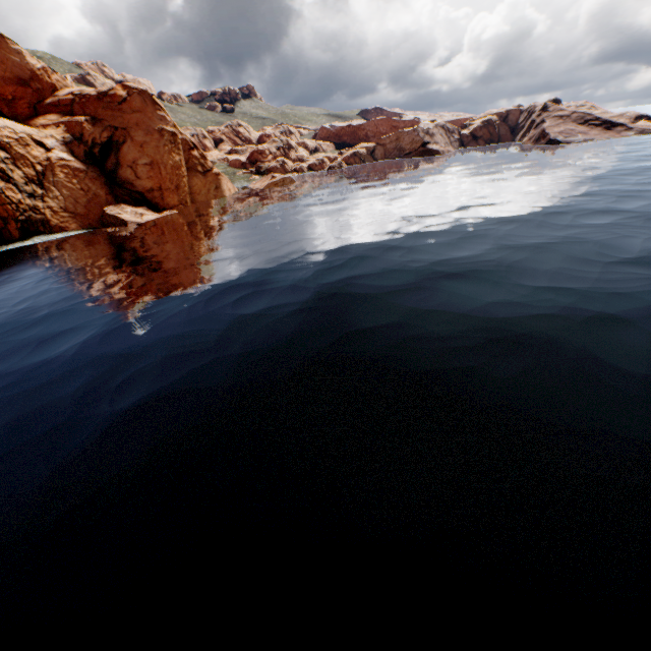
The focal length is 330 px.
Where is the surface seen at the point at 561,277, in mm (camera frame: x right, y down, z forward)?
(13260, -2709, 18250)

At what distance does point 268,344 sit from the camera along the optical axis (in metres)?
15.6

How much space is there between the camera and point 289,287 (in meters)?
21.4

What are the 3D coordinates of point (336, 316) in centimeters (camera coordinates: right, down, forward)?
(57, -46, 1727)

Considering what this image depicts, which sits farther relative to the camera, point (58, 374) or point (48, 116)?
point (48, 116)

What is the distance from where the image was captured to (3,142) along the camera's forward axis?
4450cm

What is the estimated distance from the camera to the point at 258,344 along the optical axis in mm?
15734

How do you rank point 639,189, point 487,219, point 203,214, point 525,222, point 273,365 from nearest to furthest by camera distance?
point 273,365 < point 525,222 < point 487,219 < point 639,189 < point 203,214

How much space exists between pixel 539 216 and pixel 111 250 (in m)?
43.7

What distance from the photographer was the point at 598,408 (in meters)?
10.2

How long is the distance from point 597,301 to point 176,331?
21.4 meters

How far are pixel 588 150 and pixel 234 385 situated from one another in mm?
86923

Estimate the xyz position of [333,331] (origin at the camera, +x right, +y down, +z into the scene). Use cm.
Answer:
(38, 28, 1605)

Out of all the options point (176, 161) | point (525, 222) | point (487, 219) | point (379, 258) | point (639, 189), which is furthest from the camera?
point (176, 161)

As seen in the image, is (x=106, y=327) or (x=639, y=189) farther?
(x=639, y=189)

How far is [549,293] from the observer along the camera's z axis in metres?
16.8

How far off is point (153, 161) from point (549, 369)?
64.2 meters

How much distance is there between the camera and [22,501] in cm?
959

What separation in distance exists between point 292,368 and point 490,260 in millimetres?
15739

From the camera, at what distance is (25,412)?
13.2 meters

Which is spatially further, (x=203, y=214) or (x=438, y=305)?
(x=203, y=214)

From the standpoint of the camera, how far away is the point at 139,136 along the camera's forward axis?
2141 inches

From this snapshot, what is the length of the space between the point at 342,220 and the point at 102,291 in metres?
24.1
